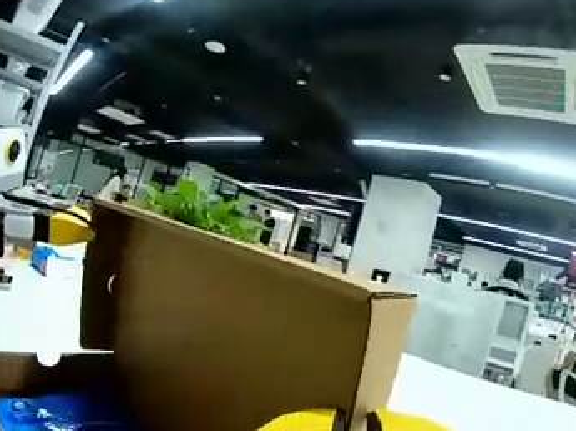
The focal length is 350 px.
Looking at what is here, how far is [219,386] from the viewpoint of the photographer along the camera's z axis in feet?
0.586

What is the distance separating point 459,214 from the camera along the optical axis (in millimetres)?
4781

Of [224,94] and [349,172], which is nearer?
[224,94]

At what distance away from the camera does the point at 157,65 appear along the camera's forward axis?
3.899m

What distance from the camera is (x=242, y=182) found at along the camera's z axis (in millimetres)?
5492

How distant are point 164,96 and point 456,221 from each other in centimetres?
476.7

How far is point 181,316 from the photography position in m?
0.212

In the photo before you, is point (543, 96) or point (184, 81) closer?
point (543, 96)

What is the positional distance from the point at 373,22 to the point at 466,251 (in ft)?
12.668

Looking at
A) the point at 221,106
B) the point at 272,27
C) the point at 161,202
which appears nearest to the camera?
the point at 161,202

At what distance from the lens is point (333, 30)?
8.464 ft

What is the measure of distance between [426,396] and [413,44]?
2558 mm

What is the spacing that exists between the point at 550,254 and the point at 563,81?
11.815 ft

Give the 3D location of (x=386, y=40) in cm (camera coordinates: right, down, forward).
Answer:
(72.4, -140.5, 247.3)

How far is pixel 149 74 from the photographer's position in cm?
416.8

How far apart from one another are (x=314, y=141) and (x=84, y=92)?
3942 mm

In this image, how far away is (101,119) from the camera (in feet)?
17.240

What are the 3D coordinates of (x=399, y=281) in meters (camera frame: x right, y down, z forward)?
(0.411, 0.242, 1.236)

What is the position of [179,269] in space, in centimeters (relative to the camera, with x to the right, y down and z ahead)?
(-7.0, 3.3, 21.5)

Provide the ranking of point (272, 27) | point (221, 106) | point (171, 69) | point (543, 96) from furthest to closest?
point (221, 106) → point (171, 69) → point (272, 27) → point (543, 96)

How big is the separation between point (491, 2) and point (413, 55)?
927 millimetres

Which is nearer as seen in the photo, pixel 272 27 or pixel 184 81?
pixel 272 27

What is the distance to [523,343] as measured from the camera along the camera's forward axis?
73.01 inches
